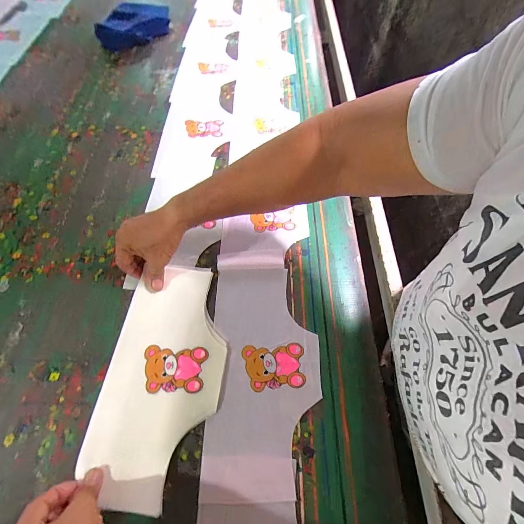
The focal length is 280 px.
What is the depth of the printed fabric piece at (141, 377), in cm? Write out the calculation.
Edges: (203, 268), (119, 512)
True size ≈ 35.9 cm
Size in pixels = √((203 − 119)² + (512 − 268)²) = 258 px
Distance = focal length × true size ÷ size in pixels = 280 × 35.9 ÷ 258 = 39.0 cm
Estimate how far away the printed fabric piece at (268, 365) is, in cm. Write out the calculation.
Edges: (276, 261), (255, 504)
True size ≈ 34.6 cm
Size in pixels = √((276 − 255)² + (504 − 261)²) = 244 px
Distance = focal length × true size ÷ size in pixels = 280 × 34.6 ÷ 244 = 39.7 cm
